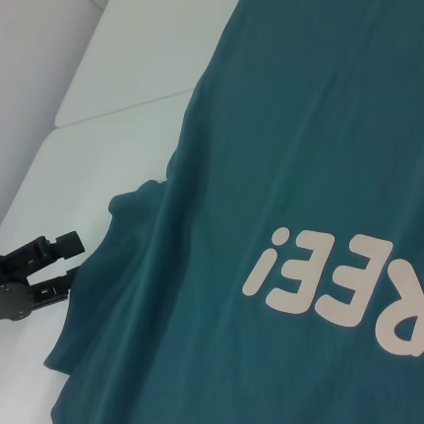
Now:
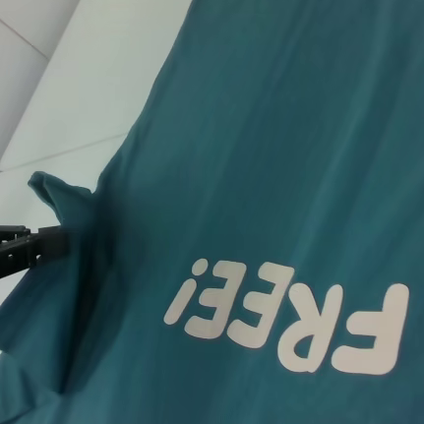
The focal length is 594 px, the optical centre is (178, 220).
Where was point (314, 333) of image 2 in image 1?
[418, 315]
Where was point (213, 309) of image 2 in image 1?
[298, 282]
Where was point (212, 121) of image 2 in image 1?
[289, 78]
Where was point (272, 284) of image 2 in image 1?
[367, 259]
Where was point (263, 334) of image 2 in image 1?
[357, 313]
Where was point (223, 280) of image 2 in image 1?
[308, 252]
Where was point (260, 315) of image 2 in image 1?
[353, 291]
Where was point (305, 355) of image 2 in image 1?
[408, 338]
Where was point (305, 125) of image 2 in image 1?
[400, 84]
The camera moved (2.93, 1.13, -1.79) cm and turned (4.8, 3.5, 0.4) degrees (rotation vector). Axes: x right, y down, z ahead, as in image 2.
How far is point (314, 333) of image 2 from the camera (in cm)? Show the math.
Match in image 1: (418, 315)
Lens distortion: small
With the camera's turn undone = (418, 315) rotated by (-4.8, -3.5, -0.4) degrees = (381, 363)
Disparity in x = 381 - 314 = 67 px
Pixels from centre = 381 - 178 = 203 px
Depth = (focal length * move right - pixels from centre * move ahead) / disparity = (594 * 2.93 - 203 * (-1.79)) / 67 = (1740.42 - (-363.37)) / 67 = 2103.79 / 67 = 31.4 cm
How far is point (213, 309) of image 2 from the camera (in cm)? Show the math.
Match in image 1: (298, 282)
Lens distortion: small
With the camera's turn undone = (298, 282) rotated by (-4.8, -3.5, -0.4) degrees = (262, 331)
Disparity in x = 262 - 213 = 49 px
Pixels from centre = 262 - 178 = 84 px
Depth = (focal length * move right - pixels from centre * move ahead) / disparity = (594 * 2.93 - 84 * (-1.79)) / 49 = (1740.42 - (-150.36)) / 49 = 1890.78 / 49 = 38.6 cm
